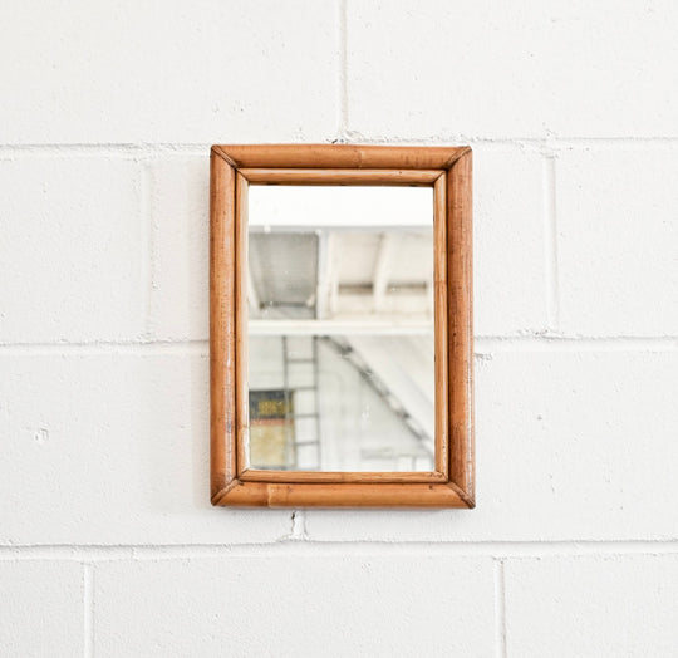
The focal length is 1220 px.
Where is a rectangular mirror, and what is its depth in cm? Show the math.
Location: (340, 325)
Edge pixels: (338, 145), (343, 504)
Apparent span = √((343 - 338)² + (504 - 145)²) = 359 px
Physical span ≈ 36.1 cm
Depth = focal length · physical span / apparent span = 1220 · 36.1 / 359 = 122.7 cm
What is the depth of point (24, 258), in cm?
124.2
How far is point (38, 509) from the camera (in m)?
1.235
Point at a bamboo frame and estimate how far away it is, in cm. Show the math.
Location: (446, 323)
Edge pixels: (338, 145), (345, 506)
Apparent span = √((345 - 338)² + (506 - 145)²) = 361 px
Physical span ≈ 36.2 cm
Depth = focal length · physical span / apparent span = 1220 · 36.2 / 361 = 122.3 cm
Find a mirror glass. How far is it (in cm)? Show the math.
Location: (342, 328)
Edge pixels: (339, 187), (342, 469)
Apparent span = √((342 - 339)² + (469 - 187)²) = 282 px
Physical span ≈ 28.4 cm
Depth = focal length · physical span / apparent span = 1220 · 28.4 / 282 = 122.9 cm
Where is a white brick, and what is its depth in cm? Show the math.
Location: (494, 244)
Edge pixels: (155, 248), (543, 240)
Apparent span = √((543 - 155)² + (248 - 240)²) = 388 px
Physical span ≈ 39.5 cm
Depth = focal length · physical span / apparent span = 1220 · 39.5 / 388 = 124.2 cm
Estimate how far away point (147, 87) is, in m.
1.248
